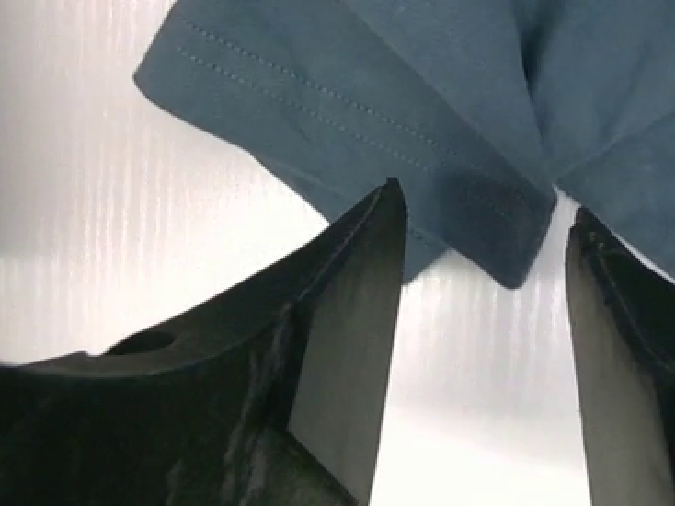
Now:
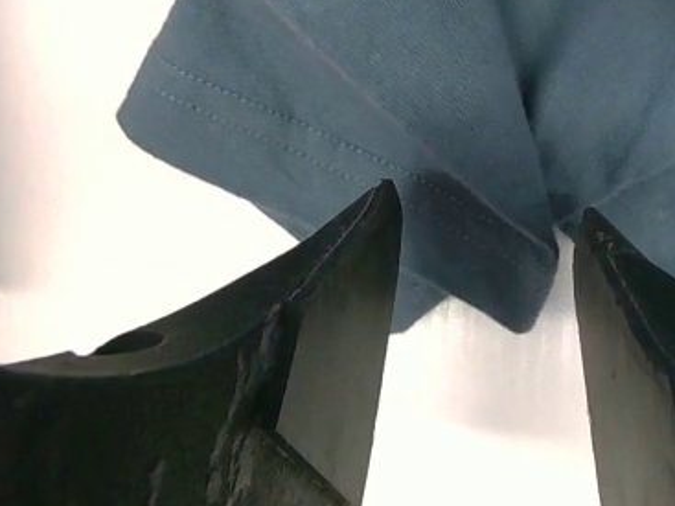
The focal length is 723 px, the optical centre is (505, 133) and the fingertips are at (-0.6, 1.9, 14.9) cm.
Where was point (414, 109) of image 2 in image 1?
[432, 64]
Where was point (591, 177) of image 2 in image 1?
[586, 132]
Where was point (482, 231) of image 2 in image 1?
[482, 187]
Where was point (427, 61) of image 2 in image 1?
[445, 14]
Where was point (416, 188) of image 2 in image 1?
[422, 147]
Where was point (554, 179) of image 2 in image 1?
[551, 135]
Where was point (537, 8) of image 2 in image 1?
out of view
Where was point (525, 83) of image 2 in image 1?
[525, 45]
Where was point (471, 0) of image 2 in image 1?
out of view
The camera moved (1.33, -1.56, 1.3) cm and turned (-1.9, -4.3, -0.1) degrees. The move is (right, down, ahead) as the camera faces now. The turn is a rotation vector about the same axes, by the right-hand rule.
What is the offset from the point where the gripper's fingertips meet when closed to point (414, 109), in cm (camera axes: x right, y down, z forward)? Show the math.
Match in image 1: (432, 64)
Lens distortion: small
With the camera's turn undone = (432, 64) rotated by (1.9, 4.3, 0.1) degrees = (486, 40)
Parallax in x = 486 - 414 = 72 px
Pixels from centre = 486 - 505 = -19 px
Depth = (focal length × move right - pixels from centre × move ahead) / parallax = (723 × 1.33 - (-19) × 1.3) / 72 = (961.59 - (-24.7)) / 72 = 986.29 / 72 = 13.7 cm
Right of the camera = (x - centre x) × depth / focal length = (414 - 505) × 13.7 / 723 = -1.7 cm
Down from the camera = (y - centre y) × depth / focal length = (109 - 133) × 13.7 / 723 = -0.5 cm
From the fingertips = (right, down, depth) - fingertips = (-1.7, -0.5, 13.7) - (-0.6, 1.9, 14.9) = (-1.1, -2.4, -1.2) cm
Between the fingers? no
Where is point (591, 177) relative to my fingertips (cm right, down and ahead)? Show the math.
Match in image 1: (586, 132)
Lens distortion: small
With the camera's turn undone = (586, 132) rotated by (1.9, 4.3, 0.1) degrees = (642, 108)
Parallax in y = 108 - 177 = -69 px
Pixels from centre = 108 - 133 = -25 px
Depth = (focal length × move down - pixels from centre × move ahead) / parallax = (723 × (-1.56) - (-25) × 1.3) / (-69) = (-1127.88 - (-32.5)) / (-69) = -1095.38 / (-69) = 15.9 cm
Right of the camera = (x - centre x) × depth / focal length = (591 - 505) × 15.9 / 723 = 1.9 cm
Down from the camera = (y - centre y) × depth / focal length = (177 - 133) × 15.9 / 723 = 1.0 cm
From the fingertips = (right, down, depth) - fingertips = (1.9, 1.0, 15.9) - (-0.6, 1.9, 14.9) = (2.5, -0.9, 1.0) cm
Between the fingers? maybe
